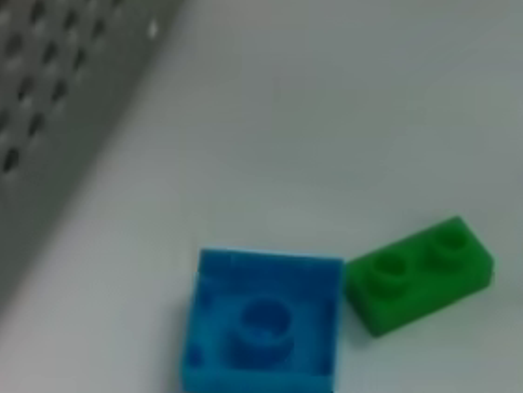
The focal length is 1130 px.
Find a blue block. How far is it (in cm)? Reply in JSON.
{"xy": [261, 334], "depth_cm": 23.9}
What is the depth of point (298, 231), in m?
0.27
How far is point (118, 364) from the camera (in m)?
0.24
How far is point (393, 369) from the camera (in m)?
0.24
